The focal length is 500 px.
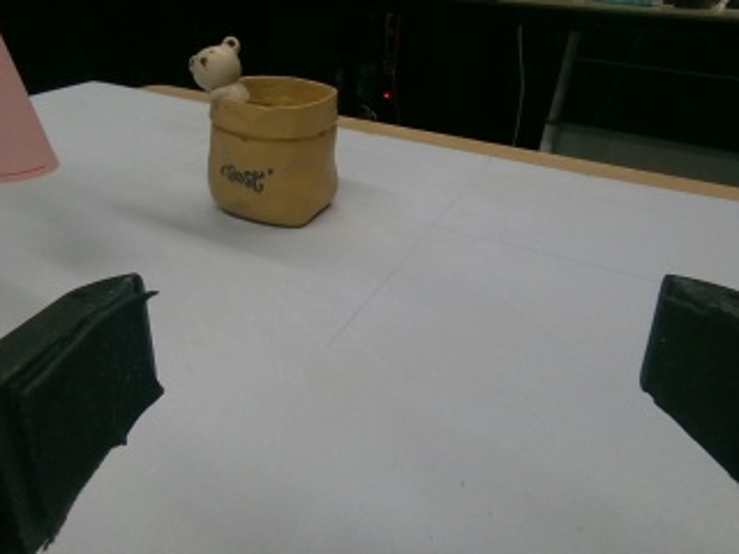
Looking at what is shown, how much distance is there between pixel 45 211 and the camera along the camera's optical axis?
32.5 cm

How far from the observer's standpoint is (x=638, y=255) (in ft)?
0.998

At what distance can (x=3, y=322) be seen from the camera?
23.0 centimetres

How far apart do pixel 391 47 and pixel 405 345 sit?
189.9cm

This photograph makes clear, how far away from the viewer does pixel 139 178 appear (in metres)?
0.374

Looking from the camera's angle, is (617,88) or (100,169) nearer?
(100,169)

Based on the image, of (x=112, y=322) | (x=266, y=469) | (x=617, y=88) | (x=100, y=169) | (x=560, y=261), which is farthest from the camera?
(x=617, y=88)

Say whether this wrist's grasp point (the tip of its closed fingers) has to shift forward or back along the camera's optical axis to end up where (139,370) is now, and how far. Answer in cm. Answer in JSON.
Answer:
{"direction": "back", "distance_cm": 3.1}

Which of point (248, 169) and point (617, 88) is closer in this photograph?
point (248, 169)

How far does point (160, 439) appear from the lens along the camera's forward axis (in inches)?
7.08

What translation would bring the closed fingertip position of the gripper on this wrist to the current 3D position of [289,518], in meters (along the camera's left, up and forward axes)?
(0.031, -0.068, 0.045)

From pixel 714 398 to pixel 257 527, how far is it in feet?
0.430

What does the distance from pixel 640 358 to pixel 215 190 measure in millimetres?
258

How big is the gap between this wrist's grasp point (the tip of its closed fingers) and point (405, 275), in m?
0.166

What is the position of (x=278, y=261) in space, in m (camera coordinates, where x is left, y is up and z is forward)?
(0.052, 0.009, 0.285)

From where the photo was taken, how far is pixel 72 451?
65 millimetres

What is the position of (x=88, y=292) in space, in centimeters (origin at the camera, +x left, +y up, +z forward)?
(4.5, -0.2, 7.8)

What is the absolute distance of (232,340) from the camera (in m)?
0.227

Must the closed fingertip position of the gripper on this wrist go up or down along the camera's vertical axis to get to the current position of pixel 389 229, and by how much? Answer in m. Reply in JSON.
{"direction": "up", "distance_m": 0.039}

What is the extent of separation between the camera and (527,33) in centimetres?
152.0

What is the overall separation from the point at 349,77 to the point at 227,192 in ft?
5.722

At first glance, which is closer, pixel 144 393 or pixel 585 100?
pixel 144 393

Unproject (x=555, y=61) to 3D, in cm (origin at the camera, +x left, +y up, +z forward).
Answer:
(-55.4, 64.6, 151.1)

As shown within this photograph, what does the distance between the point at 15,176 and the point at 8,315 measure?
0.221 ft

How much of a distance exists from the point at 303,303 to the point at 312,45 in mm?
1579

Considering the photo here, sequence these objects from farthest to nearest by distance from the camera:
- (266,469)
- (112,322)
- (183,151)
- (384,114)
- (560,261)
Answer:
1. (384,114)
2. (183,151)
3. (560,261)
4. (266,469)
5. (112,322)

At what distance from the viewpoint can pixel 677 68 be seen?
1419mm
